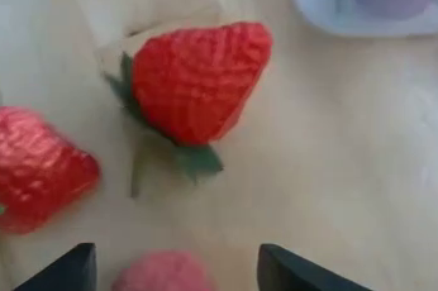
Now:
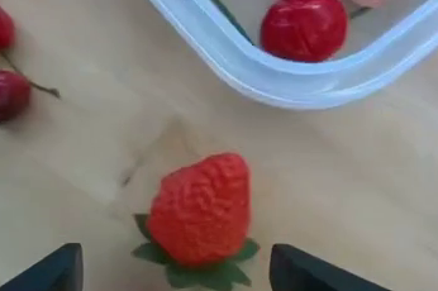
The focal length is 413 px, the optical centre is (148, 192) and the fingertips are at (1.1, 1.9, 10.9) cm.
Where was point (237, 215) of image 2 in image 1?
[237, 95]
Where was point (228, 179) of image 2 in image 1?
[249, 44]
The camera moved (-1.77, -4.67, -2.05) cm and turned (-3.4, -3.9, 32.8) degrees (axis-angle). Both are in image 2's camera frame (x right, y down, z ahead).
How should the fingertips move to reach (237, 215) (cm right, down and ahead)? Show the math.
Same point in image 1: (237, 95)
Lens distortion: small
With the camera's turn undone = (237, 95) rotated by (3.4, 3.9, -32.8) degrees = (191, 27)
Disparity in y = 27 - 215 = -188 px
Pixels from centre = 27 - 192 = -165 px
Depth = (focal length * move down - pixels from centre * move ahead) / disparity = (413 * (-4.67) - (-165) * (-2.05)) / (-188) = (-1928.71 - 338.25) / (-188) = -2266.96 / (-188) = 12.1 cm
Right of the camera = (x - centre x) * depth / focal length = (237 - 148) * 12.1 / 413 = 2.6 cm
Down from the camera = (y - centre y) * depth / focal length = (215 - 192) * 12.1 / 413 = 0.7 cm
From the fingertips = (right, down, depth) - fingertips = (2.6, 0.7, 12.1) - (1.1, 1.9, 10.9) = (1.5, -1.2, 1.2) cm
Is that point where the fingertips would close? no
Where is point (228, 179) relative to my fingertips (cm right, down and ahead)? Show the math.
Same point in image 1: (249, 44)
Lens distortion: small
With the camera's turn undone = (249, 44) rotated by (3.4, 3.9, -32.8) degrees = (173, -26)
Disparity in y = -26 - 179 = -205 px
Pixels from centre = -26 - 192 = -218 px
Depth = (focal length * move down - pixels from centre * move ahead) / disparity = (413 * (-4.67) - (-218) * (-2.05)) / (-205) = (-1928.71 - 446.9) / (-205) = -2375.61 / (-205) = 11.6 cm
Right of the camera = (x - centre x) * depth / focal length = (228 - 148) * 11.6 / 413 = 2.2 cm
Down from the camera = (y - centre y) * depth / focal length = (179 - 192) * 11.6 / 413 = -0.4 cm
From the fingertips = (right, down, depth) - fingertips = (2.2, -0.4, 11.6) - (1.1, 1.9, 10.9) = (1.1, -2.3, 0.7) cm
Is that point where the fingertips would close? no
